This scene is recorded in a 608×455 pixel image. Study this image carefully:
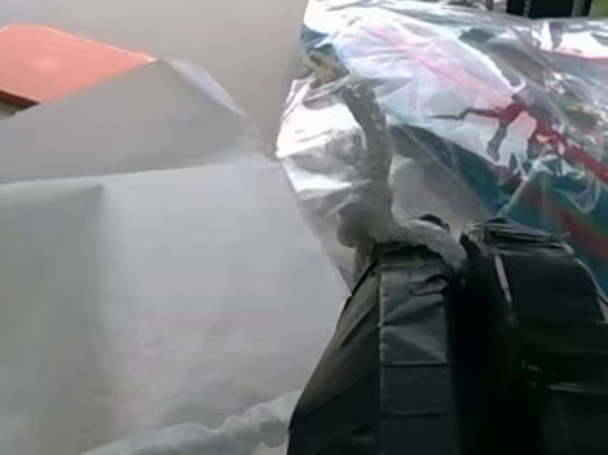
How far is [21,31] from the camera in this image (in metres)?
0.469

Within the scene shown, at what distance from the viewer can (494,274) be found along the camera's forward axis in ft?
0.246

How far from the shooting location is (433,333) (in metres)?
0.068

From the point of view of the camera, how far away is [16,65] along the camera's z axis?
1.419 feet

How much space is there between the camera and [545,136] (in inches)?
11.17

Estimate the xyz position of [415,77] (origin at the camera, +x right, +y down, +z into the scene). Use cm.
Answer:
(4.8, -6.5, 32.4)

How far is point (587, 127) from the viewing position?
0.288 metres

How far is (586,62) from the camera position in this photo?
331mm

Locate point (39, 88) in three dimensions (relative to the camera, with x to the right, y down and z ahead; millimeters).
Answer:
(-138, -73, 407)

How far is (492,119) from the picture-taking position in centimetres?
29.3

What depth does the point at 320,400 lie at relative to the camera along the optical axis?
66 millimetres

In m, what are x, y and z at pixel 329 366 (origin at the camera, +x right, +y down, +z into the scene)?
(0.002, 0.012, 0.070)

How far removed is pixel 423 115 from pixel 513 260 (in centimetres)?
22.9
